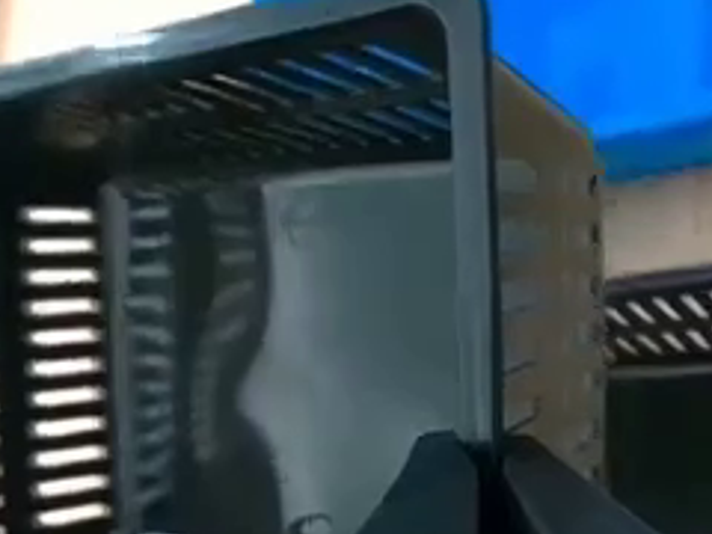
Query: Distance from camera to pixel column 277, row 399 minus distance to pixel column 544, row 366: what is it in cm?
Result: 7.6
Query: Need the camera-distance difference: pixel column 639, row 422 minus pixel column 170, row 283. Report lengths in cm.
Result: 4.8
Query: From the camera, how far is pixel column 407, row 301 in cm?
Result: 17.2
